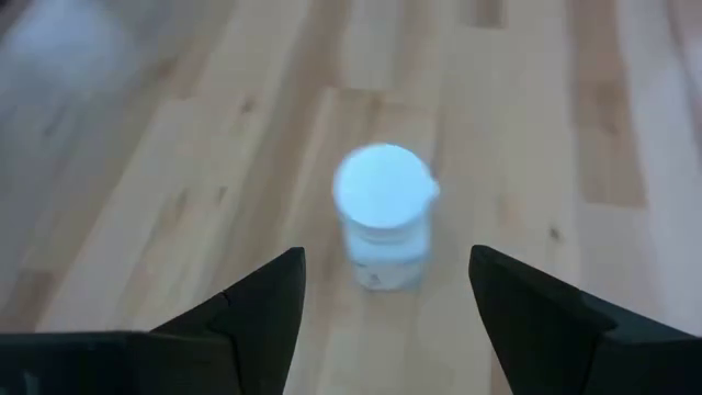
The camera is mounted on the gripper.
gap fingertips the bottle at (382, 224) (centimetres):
3
